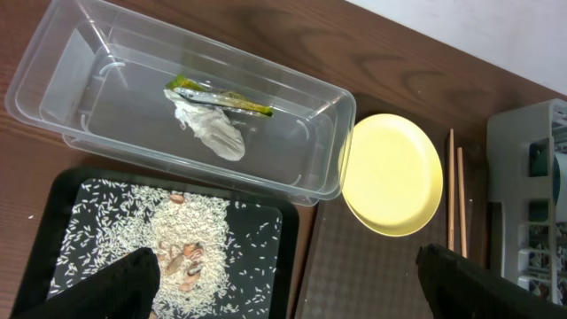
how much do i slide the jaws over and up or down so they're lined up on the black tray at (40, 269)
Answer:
Approximately 26 centimetres left and 16 centimetres down.
